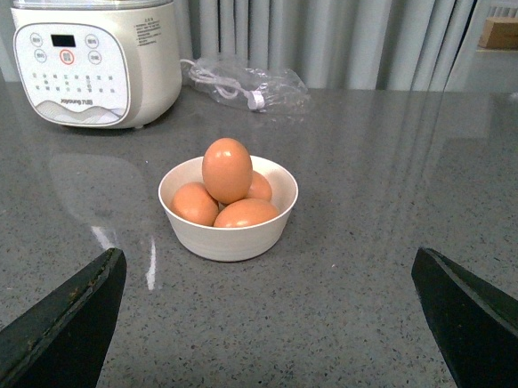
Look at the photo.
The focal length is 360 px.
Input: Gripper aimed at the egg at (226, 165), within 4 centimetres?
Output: No.
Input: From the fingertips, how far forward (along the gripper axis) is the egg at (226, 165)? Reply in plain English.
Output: Along where the gripper points, the separation between its tips and the egg at (226, 165) is 17.3 centimetres.
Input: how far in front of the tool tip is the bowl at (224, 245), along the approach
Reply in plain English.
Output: Depth-wise, along the approach, the bowl lies in front of the fingers by 13.2 centimetres.
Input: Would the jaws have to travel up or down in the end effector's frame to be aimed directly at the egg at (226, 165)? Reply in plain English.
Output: To aim directly at the egg at (226, 165), the end effector must shift, in its own frame, down.
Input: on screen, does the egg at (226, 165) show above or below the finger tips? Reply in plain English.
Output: The egg at (226, 165) appears above the finger tips in the picture.
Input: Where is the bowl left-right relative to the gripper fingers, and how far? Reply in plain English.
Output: For the fingers to line up with the bowl, the hand should shift 1.5 centimetres to the left.
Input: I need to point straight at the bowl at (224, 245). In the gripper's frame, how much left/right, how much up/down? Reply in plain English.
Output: In the gripper's own frame, pointing the fingers straight at the bowl at (224, 245) calls for a shift of 1.5 centimetres to the left and 10.9 centimetres down.
